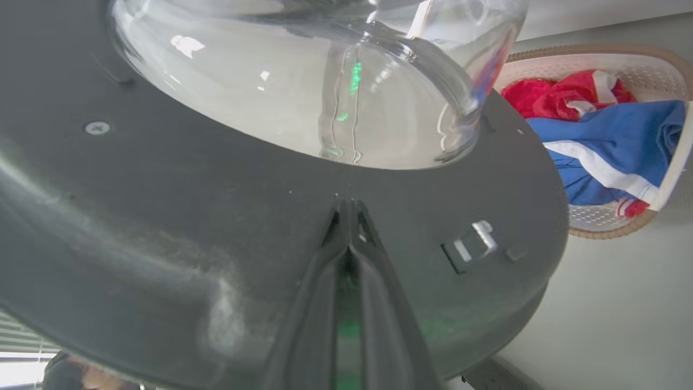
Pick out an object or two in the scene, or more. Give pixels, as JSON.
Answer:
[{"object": "latch", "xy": [471, 246]}]

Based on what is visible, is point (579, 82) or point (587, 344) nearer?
point (579, 82)

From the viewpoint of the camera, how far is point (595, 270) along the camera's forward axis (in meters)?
0.437

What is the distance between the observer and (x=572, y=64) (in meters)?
0.362

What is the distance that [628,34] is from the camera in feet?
1.193

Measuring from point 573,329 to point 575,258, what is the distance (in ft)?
0.434

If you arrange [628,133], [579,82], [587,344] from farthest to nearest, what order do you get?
[587,344]
[579,82]
[628,133]

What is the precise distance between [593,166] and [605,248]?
18.1cm

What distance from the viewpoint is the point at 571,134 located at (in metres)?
0.355

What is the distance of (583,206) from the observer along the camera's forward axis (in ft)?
1.297

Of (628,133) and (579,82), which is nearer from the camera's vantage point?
(628,133)

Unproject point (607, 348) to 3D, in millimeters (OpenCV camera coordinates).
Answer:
(445, 265, 424)

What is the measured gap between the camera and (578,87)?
379mm

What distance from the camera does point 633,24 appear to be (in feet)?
1.181

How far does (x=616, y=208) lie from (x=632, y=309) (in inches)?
7.36

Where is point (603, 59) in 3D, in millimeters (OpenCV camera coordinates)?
(327, -167, 320)

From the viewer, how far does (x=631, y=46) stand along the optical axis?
0.288 meters

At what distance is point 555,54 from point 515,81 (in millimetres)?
105
